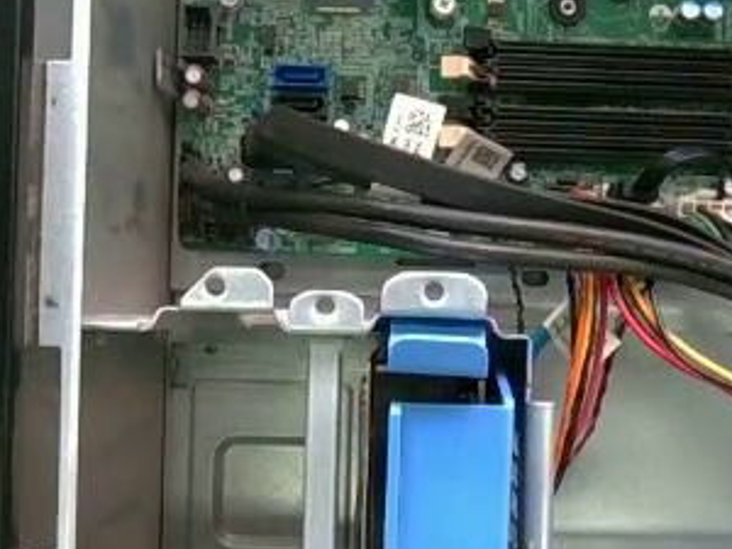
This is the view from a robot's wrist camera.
How far back from the lens is the disk at (447,491)? (in centimetres) A rough figure will do. Leave out the unit.
Answer:
16
distance from camera to pixel (447,467)? (in centimetres) A rough figure will do. Leave out the unit.
Answer:
16
For my depth test, please say which of pixel (589,25) and pixel (298,137) is the farther object.
Answer:
pixel (589,25)
distance camera pixel (113,50)
(in centimetres) A rough figure will do. Leave out the unit.
Answer:
24
